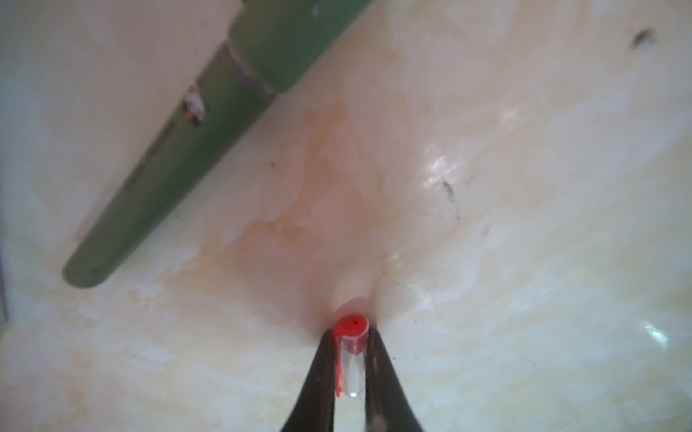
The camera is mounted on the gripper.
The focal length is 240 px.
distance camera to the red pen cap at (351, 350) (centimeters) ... 9
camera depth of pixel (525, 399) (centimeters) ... 12
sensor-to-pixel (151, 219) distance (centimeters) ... 6
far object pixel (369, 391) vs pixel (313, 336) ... pixel (313, 336)
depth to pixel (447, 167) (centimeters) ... 6
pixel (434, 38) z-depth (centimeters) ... 5
